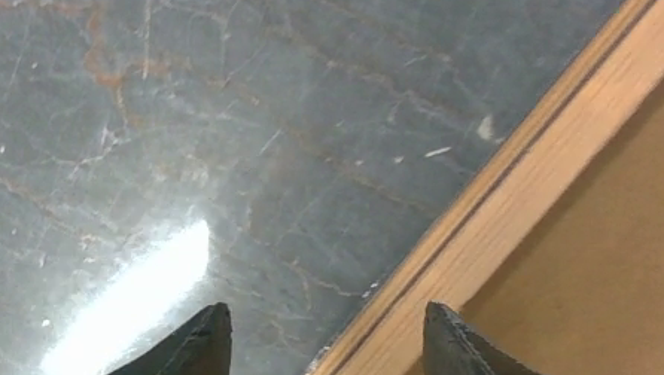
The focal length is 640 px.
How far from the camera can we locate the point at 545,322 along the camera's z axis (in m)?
0.203

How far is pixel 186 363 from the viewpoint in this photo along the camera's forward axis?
0.330 feet

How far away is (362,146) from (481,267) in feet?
0.181

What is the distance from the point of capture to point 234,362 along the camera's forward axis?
21.4 cm

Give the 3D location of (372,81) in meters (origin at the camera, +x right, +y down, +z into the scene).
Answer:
(0.014, -0.035, 0.217)

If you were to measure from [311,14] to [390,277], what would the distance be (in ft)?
0.301

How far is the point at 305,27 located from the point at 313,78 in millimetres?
17

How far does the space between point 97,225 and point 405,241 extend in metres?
0.106

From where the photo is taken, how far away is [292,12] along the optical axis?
221 millimetres

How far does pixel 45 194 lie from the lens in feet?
0.735

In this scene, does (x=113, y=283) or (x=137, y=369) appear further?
(x=113, y=283)

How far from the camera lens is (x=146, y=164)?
0.727 feet

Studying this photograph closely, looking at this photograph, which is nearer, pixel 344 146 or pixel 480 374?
pixel 480 374

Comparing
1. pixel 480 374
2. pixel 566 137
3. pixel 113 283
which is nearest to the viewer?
pixel 480 374

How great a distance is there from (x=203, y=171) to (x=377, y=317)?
3.01 inches

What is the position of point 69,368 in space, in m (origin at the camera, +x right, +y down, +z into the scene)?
(-0.092, 0.063, 0.219)

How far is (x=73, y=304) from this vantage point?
220mm

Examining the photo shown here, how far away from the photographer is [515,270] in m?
0.205

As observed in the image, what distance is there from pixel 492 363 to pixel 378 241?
113 millimetres

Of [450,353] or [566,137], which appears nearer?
[450,353]

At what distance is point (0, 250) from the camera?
0.735ft

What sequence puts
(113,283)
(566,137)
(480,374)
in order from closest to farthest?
(480,374)
(566,137)
(113,283)

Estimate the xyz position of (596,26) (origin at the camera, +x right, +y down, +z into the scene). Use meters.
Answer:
(0.085, -0.052, 0.212)
